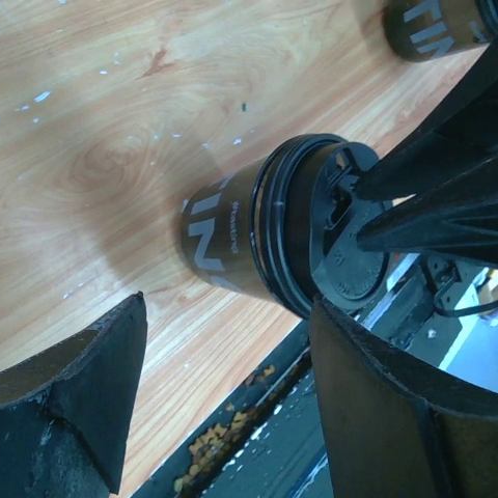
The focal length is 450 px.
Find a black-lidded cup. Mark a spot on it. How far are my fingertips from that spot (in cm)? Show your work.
Where the fingertips would meet: at (228, 306), depth ≈ 14.9 cm
Black-lidded cup: at (274, 220), depth ≈ 18.9 cm
Forward = object depth − fingertip depth = 18.9 − 14.9 = 4.0 cm
Right of the fingertips ≈ 1.9 cm
Down from the fingertips ≈ -3.1 cm
Distance = √(forward² + right² + down²) = √(4.0² + 1.9² + (-3.1)²) = 5.4 cm
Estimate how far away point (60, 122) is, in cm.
23.7
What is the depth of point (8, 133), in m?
0.222
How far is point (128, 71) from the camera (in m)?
0.259
